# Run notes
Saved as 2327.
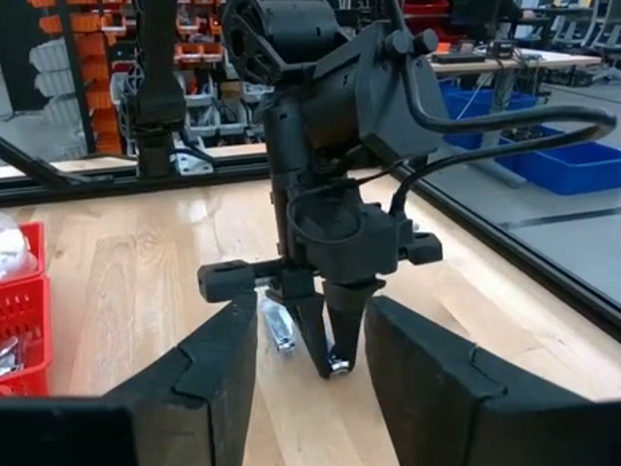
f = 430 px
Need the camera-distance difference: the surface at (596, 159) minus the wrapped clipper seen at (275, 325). By about 99.1 inches.
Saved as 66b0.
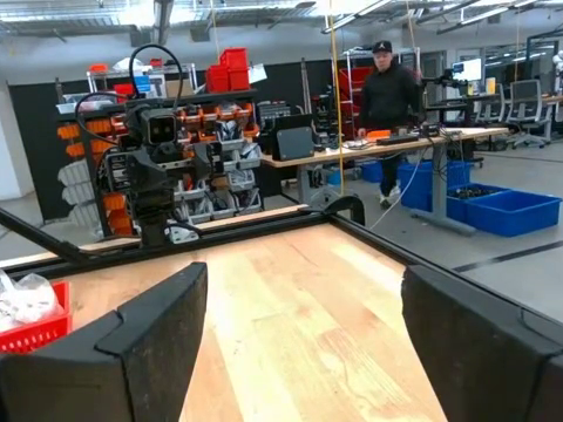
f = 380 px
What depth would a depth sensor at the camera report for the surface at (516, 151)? It's 214.5 inches away.
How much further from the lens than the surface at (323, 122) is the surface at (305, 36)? The surface at (305, 36) is 85.1 inches farther back.
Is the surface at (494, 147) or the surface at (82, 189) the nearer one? The surface at (82, 189) is closer to the camera.
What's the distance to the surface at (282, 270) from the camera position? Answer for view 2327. 12.9 inches from the camera.
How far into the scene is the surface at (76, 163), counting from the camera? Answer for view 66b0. It's roughly 101.5 inches from the lens.
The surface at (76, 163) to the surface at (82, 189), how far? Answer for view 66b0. Around 7.3 inches, point to point.
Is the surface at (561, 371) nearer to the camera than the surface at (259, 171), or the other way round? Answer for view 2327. The surface at (561, 371) is in front.
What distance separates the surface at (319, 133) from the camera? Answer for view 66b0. 115.9 inches.
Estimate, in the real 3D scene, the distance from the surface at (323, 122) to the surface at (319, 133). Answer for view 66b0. Around 3.7 inches.
